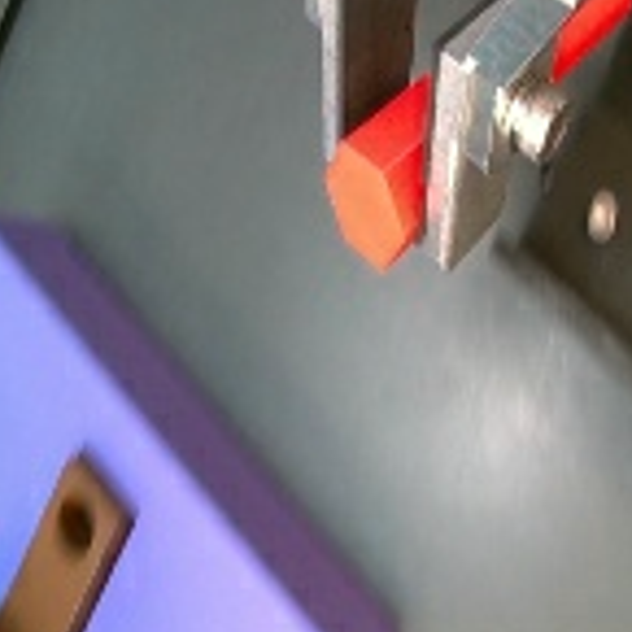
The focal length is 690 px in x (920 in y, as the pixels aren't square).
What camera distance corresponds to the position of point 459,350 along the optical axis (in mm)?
280

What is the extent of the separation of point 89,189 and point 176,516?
15.1 centimetres

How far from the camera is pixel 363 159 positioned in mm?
138

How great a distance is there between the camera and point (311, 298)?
306mm

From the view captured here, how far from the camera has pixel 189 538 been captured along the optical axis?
0.267 meters

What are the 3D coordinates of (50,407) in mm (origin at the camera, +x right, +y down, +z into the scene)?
(-111, 29, 294)

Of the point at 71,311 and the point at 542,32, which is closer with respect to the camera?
the point at 542,32

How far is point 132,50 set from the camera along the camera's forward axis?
346 mm

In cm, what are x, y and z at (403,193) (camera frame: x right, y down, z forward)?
(1.8, -1.9, 13.9)

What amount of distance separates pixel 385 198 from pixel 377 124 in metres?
0.013

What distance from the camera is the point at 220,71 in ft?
1.072

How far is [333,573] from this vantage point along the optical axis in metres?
0.285

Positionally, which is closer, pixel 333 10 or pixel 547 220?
pixel 333 10

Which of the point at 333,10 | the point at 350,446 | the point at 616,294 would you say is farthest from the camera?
the point at 350,446

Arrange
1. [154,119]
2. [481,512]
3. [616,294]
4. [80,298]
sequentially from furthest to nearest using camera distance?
[154,119]
[80,298]
[481,512]
[616,294]

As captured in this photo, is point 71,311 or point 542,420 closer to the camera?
point 542,420

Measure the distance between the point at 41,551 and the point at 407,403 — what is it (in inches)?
6.12

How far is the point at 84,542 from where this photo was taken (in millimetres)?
292

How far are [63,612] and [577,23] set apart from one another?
0.807 ft

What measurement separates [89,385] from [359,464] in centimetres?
11.5

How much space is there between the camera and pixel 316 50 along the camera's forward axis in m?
0.307

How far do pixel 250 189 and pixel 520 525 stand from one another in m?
0.163

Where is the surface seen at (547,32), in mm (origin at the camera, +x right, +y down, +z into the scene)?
(38, -35, 109)
